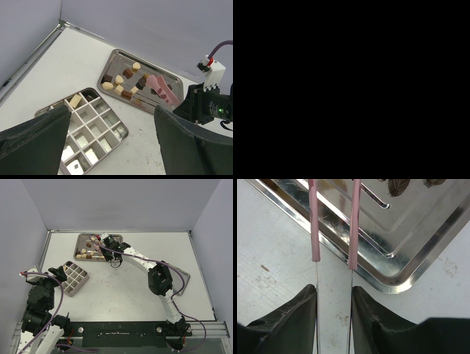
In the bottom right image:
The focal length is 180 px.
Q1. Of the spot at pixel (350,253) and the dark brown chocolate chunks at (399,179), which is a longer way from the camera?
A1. The dark brown chocolate chunks at (399,179)

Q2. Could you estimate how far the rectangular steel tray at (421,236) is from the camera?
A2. 9.8 inches

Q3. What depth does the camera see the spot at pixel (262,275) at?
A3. 8.9 inches

